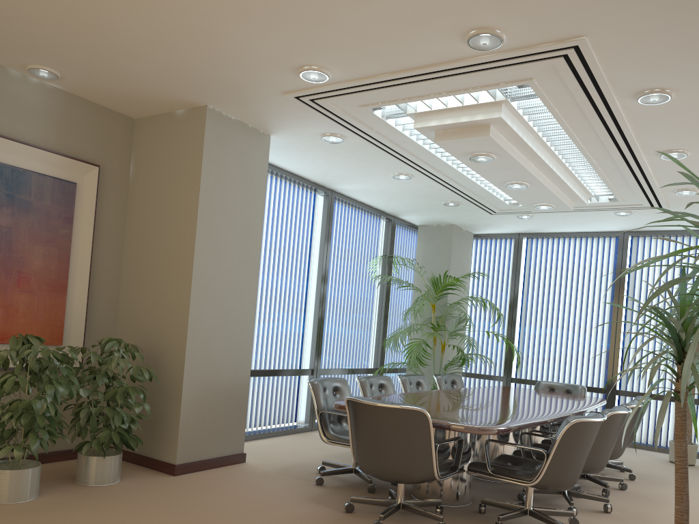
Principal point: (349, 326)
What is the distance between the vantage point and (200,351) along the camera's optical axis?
198 inches

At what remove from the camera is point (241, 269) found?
5.39 m

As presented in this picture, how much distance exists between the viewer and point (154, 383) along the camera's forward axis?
5101mm

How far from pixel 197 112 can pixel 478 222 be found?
195 inches

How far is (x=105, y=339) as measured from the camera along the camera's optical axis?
15.1 feet

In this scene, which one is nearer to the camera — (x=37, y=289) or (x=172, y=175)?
(x=37, y=289)

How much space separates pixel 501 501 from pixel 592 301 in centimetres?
487

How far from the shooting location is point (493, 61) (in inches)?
147

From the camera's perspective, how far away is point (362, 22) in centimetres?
341

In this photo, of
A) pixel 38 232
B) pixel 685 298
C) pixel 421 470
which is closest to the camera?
pixel 685 298

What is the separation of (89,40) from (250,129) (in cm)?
166

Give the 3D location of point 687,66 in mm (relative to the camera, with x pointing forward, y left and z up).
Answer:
(3600, -2019, 1553)

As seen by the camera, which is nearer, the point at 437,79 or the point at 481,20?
the point at 481,20

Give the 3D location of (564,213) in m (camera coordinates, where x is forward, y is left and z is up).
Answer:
(7.76, -2.77, 1.45)

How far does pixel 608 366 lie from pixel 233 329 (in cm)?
577

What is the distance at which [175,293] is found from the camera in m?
5.02

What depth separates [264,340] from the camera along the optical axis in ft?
22.4

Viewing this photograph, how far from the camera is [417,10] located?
3.23 m

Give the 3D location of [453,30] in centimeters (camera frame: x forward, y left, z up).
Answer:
(341, -59, 168)

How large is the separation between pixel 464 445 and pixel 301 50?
3.08 m

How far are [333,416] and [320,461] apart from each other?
0.79 metres

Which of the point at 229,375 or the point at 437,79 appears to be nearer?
the point at 437,79

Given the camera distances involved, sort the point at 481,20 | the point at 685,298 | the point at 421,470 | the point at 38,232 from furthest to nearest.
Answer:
the point at 38,232 → the point at 421,470 → the point at 481,20 → the point at 685,298
